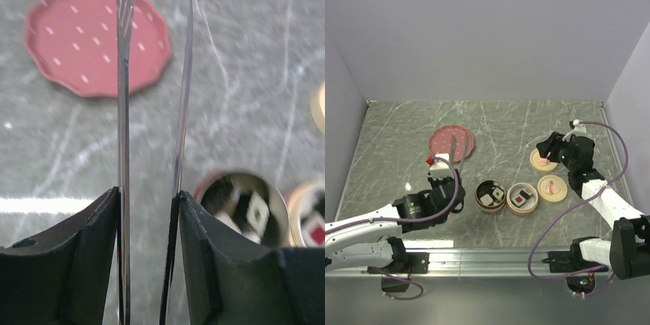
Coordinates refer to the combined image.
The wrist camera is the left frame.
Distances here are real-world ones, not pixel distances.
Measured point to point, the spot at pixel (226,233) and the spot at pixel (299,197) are 10.5 inches apart.
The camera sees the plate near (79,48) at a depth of 14.3 inches.
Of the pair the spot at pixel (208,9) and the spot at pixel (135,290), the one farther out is the spot at pixel (208,9).
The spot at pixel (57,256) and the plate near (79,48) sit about 14.3 inches from each other.
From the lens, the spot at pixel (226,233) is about 3.4 inches away.
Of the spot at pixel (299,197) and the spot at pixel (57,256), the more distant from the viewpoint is the spot at pixel (299,197).
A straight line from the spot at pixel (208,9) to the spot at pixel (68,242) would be 18.8 inches long.
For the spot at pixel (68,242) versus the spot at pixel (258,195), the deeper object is the spot at pixel (258,195).
